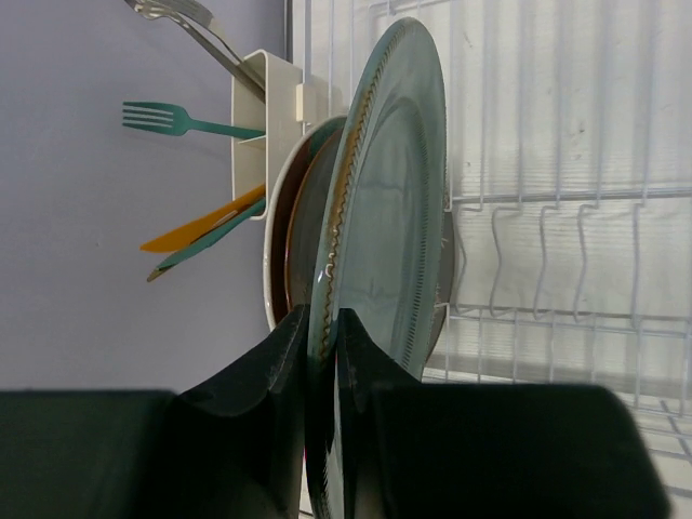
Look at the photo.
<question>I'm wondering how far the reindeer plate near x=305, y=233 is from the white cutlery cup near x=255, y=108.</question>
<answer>0.170 m</answer>
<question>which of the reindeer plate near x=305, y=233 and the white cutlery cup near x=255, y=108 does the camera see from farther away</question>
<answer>The white cutlery cup</answer>
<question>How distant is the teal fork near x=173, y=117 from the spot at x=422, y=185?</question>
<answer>0.202 m</answer>
